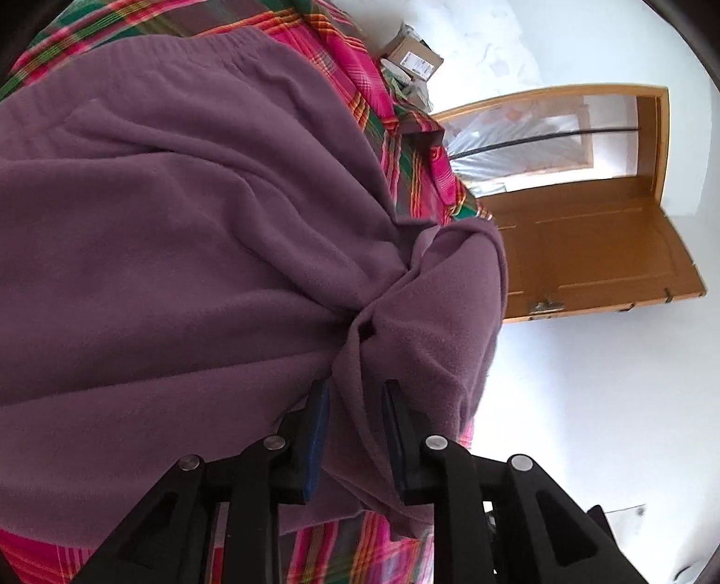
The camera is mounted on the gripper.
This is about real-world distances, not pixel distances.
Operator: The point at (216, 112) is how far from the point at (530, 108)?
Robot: about 71.9 inches
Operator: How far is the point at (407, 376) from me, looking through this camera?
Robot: about 4.6 inches
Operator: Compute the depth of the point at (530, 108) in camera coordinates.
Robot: about 46.5 inches
